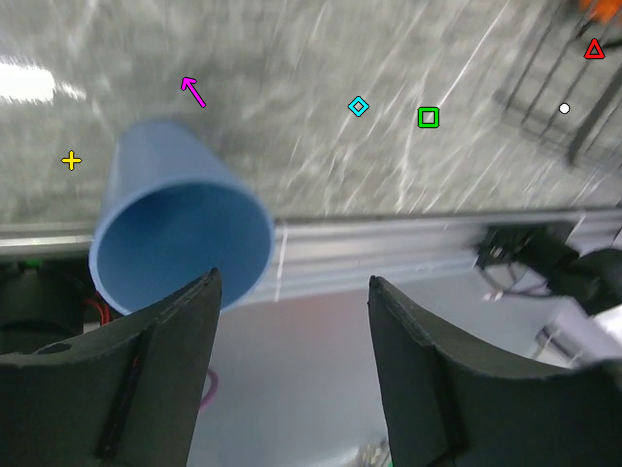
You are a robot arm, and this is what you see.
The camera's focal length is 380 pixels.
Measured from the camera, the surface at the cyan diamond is 329 mm away.
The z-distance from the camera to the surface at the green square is 369 mm.
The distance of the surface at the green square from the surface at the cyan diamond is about 83 mm.
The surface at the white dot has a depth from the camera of 450 mm.
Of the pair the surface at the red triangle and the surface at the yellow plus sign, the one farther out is the surface at the red triangle.
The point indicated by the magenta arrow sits 259 mm from the camera.
